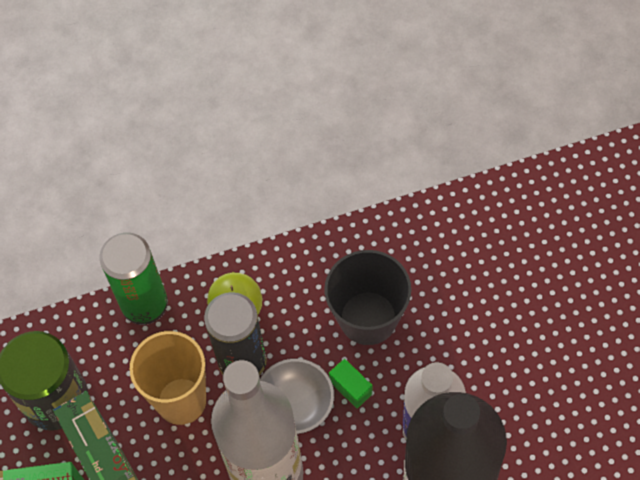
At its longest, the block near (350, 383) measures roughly 0.05 metres.
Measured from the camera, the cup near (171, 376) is 1.43 metres away.
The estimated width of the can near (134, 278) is 0.05 metres.
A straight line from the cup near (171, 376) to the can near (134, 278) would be 0.13 metres long.
